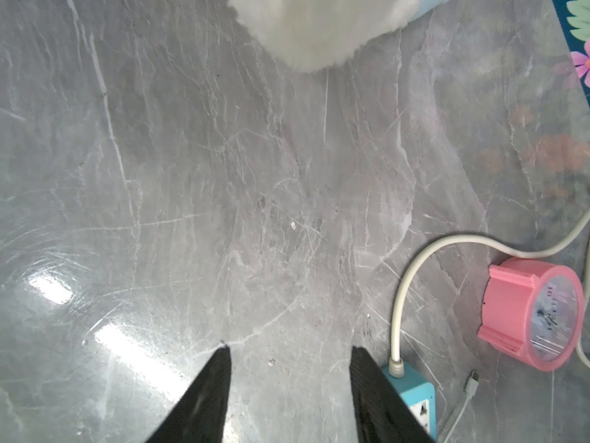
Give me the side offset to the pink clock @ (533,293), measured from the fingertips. Right: 0.231 metres.
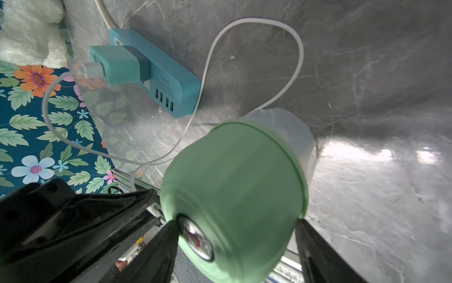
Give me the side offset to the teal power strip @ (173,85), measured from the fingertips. Left: 0.070 metres.
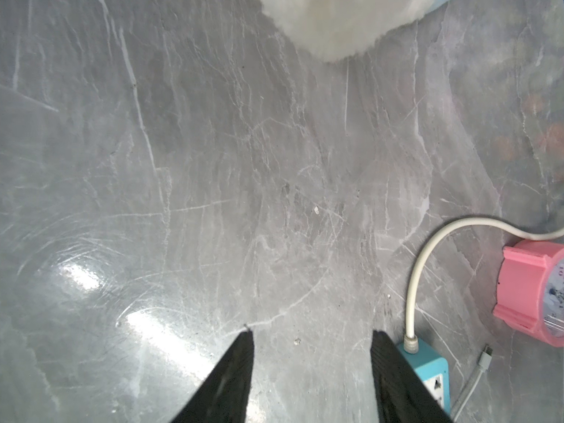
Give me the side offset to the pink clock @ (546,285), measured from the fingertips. Right: 0.246 metres.
